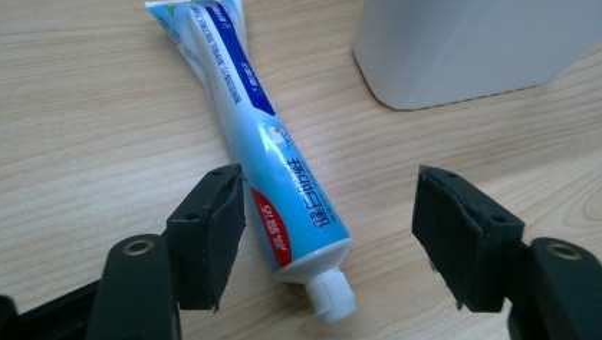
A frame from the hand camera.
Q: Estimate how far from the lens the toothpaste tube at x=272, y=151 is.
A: Estimated at 5.3 inches.
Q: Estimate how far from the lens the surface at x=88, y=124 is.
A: Estimated at 6.8 inches.
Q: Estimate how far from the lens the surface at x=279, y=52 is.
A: Estimated at 8.2 inches.
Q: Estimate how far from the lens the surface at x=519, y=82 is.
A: Estimated at 7.9 inches.
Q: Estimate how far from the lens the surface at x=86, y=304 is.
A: Estimated at 2.5 inches.
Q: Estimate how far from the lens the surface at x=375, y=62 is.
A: Estimated at 7.3 inches.
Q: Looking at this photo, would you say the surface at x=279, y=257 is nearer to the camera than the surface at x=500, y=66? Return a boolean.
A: true
